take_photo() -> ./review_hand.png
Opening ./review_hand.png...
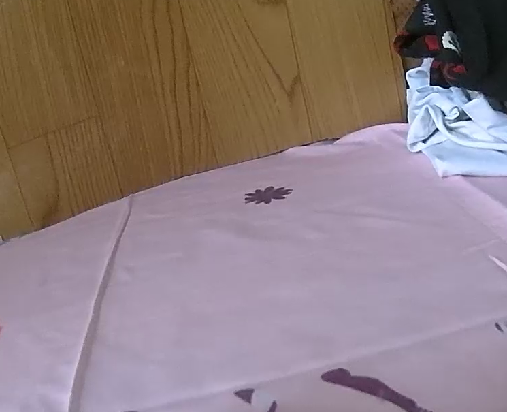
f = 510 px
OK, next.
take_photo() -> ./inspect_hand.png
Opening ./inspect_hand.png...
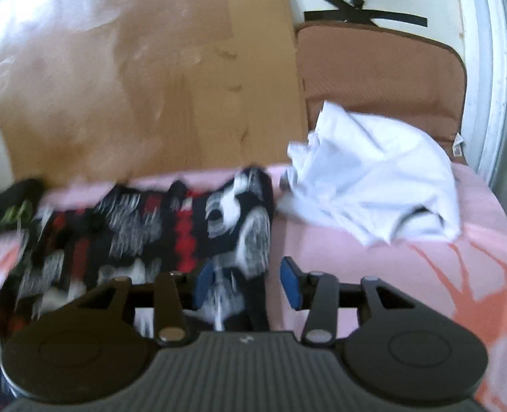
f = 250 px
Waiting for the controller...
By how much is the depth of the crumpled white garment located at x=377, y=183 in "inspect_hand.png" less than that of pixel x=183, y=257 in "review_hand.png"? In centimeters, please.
4.2 centimetres
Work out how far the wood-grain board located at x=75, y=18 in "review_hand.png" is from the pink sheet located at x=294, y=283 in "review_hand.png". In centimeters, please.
30.2 centimetres
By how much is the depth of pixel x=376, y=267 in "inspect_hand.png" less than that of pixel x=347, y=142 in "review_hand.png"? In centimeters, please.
23.6 centimetres
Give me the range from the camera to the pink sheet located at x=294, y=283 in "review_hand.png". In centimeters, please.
25.3 centimetres
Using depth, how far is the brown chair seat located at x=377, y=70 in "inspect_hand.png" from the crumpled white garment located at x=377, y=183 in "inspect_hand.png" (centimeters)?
22.5 centimetres
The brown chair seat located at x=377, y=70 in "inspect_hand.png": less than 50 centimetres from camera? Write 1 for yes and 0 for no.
1
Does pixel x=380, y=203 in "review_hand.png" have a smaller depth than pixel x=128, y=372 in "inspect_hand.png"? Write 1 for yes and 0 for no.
0
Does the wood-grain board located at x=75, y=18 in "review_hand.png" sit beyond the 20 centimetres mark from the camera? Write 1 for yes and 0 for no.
1
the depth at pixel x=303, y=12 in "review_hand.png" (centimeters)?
43.5 centimetres
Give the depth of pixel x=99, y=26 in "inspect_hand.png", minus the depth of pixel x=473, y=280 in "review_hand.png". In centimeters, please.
8.9 centimetres
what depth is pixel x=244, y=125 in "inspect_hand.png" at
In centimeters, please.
42.5 centimetres
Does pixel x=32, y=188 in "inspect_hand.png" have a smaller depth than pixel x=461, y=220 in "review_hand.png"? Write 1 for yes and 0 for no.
0
